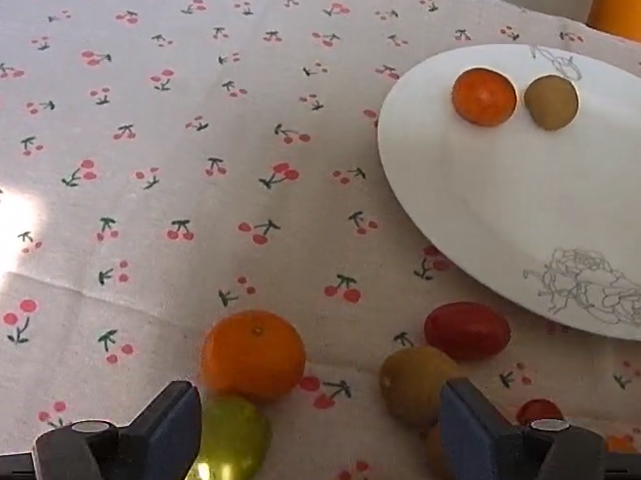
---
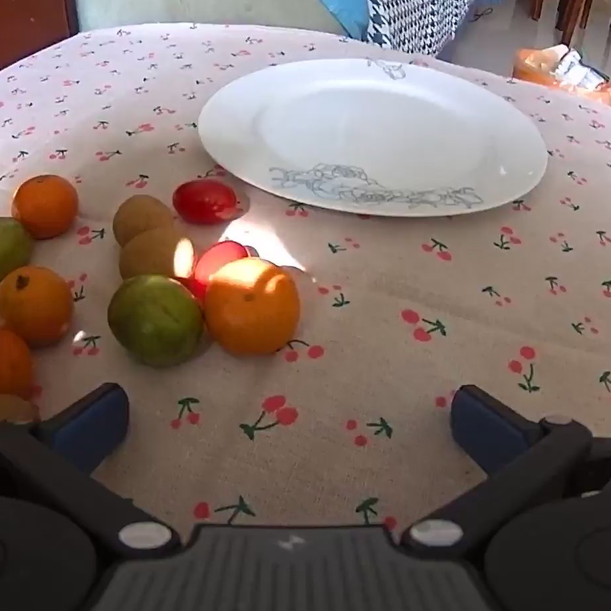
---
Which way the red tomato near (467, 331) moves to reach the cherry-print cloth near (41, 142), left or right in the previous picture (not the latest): left.
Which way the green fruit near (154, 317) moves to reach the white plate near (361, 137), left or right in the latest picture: right.
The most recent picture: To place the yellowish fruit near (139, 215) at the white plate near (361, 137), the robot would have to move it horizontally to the right in the image.
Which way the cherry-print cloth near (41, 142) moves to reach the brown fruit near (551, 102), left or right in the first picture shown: right.
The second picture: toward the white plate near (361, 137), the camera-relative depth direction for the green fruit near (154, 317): farther
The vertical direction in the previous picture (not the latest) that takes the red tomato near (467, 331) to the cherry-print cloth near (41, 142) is up.
